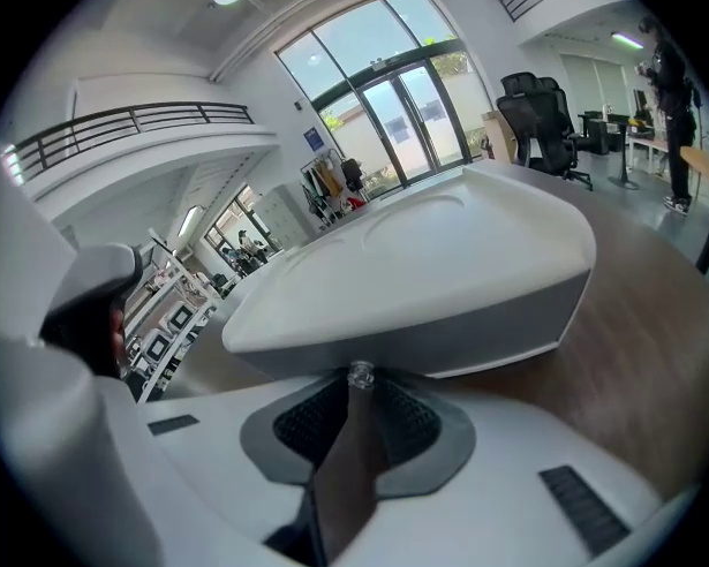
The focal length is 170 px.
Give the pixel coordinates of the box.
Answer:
(427, 271)

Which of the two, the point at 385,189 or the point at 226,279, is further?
the point at 226,279

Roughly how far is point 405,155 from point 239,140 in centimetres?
340.8

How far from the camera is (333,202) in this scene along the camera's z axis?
3.629 metres

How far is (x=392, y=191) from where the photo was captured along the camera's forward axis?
3.950 meters

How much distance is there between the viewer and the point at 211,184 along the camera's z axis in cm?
307.2

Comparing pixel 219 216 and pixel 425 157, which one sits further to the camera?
pixel 219 216

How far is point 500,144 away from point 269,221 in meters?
5.255

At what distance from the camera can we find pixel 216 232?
4908 mm

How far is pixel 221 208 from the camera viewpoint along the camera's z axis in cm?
417.3

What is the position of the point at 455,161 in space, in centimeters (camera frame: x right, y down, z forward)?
(236.3, -286.7, 318.8)

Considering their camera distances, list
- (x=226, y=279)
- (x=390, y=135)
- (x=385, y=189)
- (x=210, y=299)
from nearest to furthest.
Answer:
(x=210, y=299) < (x=390, y=135) < (x=385, y=189) < (x=226, y=279)

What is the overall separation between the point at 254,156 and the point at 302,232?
7.262ft

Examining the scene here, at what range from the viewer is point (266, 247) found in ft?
16.509

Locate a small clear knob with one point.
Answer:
(360, 377)

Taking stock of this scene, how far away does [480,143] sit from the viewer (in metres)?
2.711

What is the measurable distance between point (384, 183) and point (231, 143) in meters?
3.308

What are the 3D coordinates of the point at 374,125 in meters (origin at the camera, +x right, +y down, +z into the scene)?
(0.396, -3.465, 2.970)

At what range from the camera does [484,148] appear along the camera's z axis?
2.493 m
